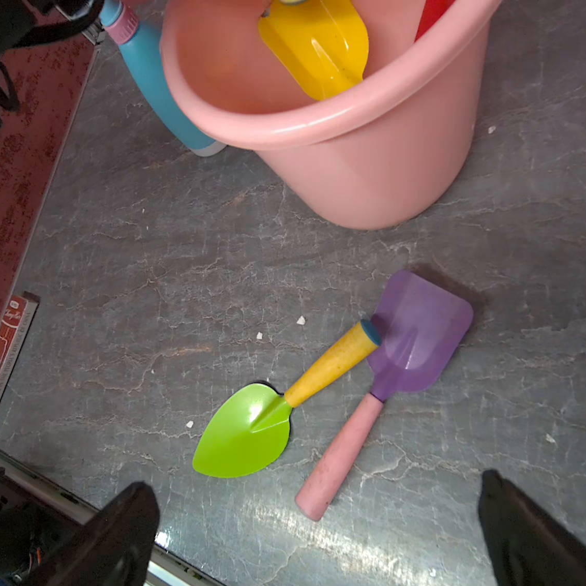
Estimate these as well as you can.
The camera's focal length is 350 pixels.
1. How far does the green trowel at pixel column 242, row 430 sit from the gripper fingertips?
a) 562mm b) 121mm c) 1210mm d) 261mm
d
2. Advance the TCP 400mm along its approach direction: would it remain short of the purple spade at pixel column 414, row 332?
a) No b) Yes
a
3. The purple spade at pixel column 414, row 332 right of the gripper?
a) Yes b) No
a
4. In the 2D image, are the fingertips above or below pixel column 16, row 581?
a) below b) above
b
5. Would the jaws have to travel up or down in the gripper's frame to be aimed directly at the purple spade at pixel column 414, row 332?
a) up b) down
b
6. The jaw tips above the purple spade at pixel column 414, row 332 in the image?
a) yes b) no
b
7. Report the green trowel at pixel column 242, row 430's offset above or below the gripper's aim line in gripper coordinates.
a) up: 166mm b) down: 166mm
b
